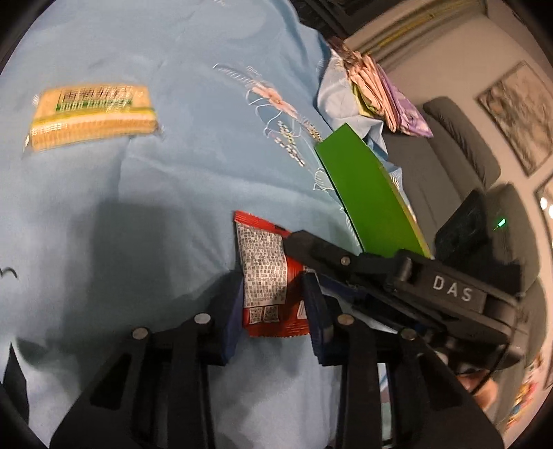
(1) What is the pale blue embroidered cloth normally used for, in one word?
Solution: Covering
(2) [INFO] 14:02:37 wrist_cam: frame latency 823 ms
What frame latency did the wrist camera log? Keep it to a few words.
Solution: 823 ms
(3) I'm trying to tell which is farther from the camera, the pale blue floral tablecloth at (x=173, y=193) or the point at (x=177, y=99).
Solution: the point at (x=177, y=99)
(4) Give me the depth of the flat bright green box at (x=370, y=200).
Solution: 26.0 cm
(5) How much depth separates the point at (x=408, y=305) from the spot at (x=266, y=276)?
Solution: 3.1 cm
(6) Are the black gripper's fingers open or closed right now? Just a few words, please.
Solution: Open, fingers apart
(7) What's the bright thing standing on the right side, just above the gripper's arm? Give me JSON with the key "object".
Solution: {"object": "green box"}
